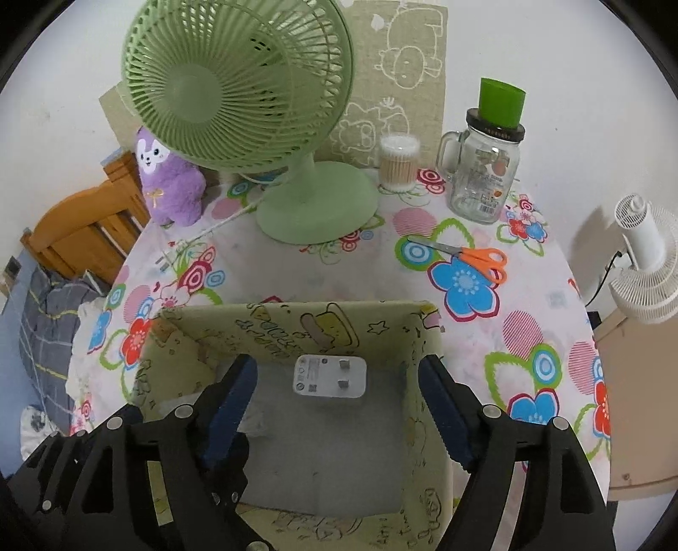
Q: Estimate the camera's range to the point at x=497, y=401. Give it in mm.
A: Around 188 millimeters.
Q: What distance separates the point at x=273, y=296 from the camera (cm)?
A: Around 27.9 centimeters.
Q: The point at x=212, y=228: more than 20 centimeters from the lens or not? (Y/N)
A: Y.
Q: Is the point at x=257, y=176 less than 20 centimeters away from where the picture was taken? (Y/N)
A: N.
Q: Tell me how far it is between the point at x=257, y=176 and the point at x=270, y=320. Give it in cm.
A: Around 34.9 centimeters.
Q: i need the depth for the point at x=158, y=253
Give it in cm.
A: Around 35.1 centimeters.
